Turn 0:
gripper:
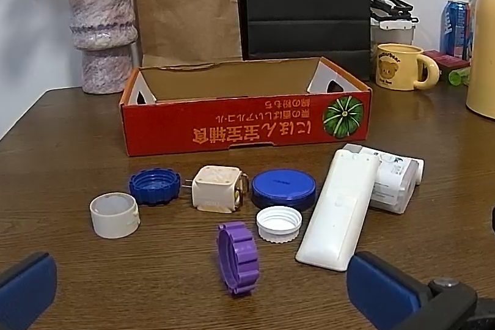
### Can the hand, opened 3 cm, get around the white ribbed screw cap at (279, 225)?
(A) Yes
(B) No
B

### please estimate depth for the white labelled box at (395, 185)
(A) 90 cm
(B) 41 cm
B

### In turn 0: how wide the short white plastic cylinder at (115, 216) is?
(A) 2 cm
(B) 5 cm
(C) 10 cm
B

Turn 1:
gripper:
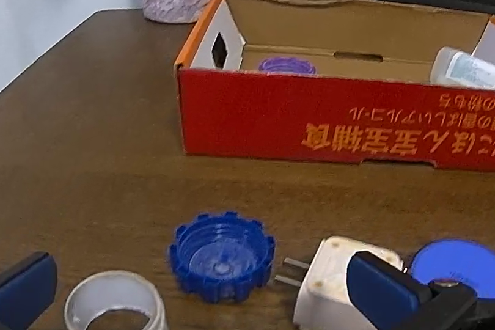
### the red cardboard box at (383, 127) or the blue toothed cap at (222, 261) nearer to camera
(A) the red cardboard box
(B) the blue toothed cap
B

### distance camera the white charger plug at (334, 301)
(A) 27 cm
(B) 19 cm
B

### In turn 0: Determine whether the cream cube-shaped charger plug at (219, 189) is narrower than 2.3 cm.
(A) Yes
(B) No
B

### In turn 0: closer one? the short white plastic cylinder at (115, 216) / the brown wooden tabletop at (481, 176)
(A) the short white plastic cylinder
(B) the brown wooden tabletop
A

